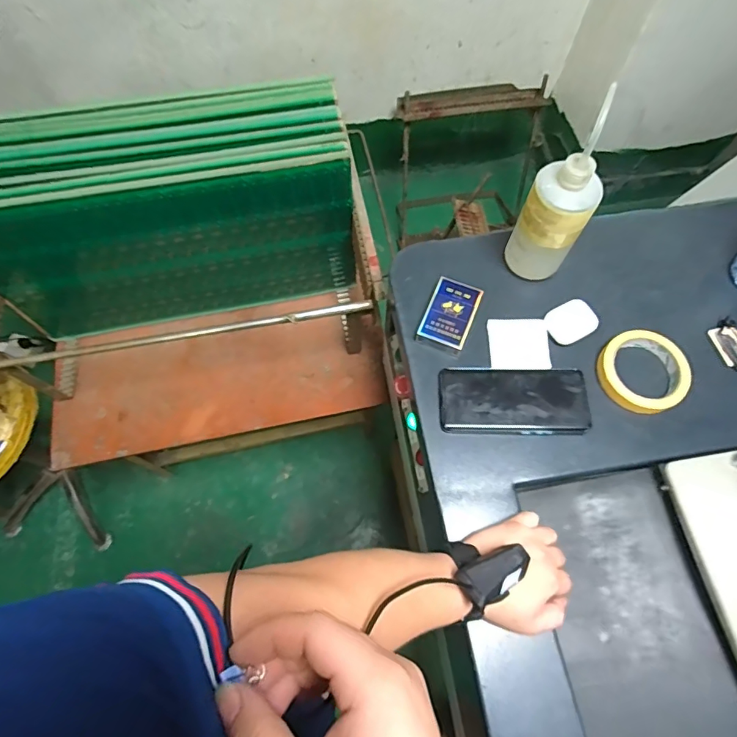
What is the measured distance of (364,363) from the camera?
928mm

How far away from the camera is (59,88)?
1232 millimetres

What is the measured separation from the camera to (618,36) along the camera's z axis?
1.207m

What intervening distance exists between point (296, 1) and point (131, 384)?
107.5cm

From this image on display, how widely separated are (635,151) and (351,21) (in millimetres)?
980

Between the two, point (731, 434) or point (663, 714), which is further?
point (731, 434)

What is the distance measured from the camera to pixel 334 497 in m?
1.343

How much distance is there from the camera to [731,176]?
87.0cm

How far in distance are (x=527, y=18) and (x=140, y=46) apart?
1.063 metres

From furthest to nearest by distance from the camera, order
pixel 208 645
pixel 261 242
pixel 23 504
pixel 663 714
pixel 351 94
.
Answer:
1. pixel 351 94
2. pixel 23 504
3. pixel 261 242
4. pixel 663 714
5. pixel 208 645

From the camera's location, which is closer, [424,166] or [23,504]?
[23,504]

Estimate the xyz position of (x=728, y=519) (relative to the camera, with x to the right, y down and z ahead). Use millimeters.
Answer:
(379, 159, 497)

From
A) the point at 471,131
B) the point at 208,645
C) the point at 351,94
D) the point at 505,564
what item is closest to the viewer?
the point at 208,645

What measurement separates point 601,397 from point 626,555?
176mm

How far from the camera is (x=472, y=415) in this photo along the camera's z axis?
0.540m

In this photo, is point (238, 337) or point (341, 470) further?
point (341, 470)

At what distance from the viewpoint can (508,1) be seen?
4.239 feet

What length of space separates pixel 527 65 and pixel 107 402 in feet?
4.989

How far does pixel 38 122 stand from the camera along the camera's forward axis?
0.716m

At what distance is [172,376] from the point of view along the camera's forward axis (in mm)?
934

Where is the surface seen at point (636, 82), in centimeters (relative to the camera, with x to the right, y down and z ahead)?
(72.1, -76.9, 126.8)

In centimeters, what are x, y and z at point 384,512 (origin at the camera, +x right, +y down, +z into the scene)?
(4.4, 40.8, 133.7)

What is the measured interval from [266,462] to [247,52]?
3.812 ft
